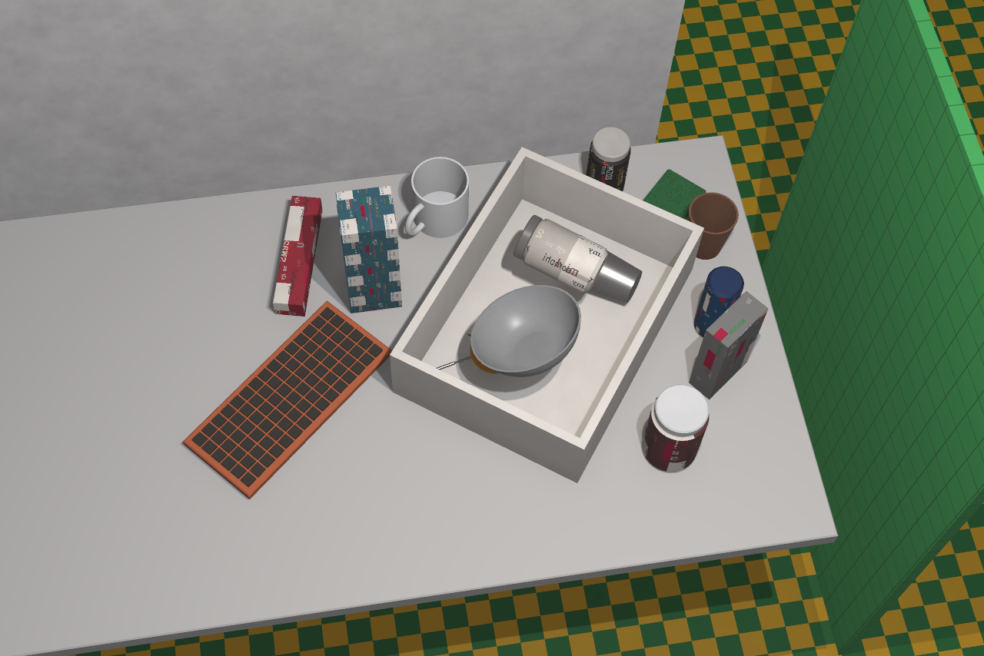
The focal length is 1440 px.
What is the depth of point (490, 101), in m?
2.661
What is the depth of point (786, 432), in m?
2.081
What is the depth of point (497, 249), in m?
2.212
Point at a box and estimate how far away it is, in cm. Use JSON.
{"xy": [297, 256], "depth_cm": 216.0}
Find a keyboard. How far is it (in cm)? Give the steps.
Pixel: (287, 399)
Edges: (216, 470), (358, 325)
Size in the image = sqrt((358 - 216)**2 + (470 - 325)**2) = 203 px
Real size ~ 29.8 cm
Depth = focal length * real size / size in the image = 1440 * 29.8 / 203 = 211.4 cm
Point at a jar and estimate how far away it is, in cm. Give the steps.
Pixel: (610, 157)
Edges: (604, 183), (614, 127)
Size in the image = sqrt((614 - 604)**2 + (183 - 127)**2) = 57 px
Real size ~ 8.7 cm
Depth = focal length * real size / size in the image = 1440 * 8.7 / 57 = 219.8 cm
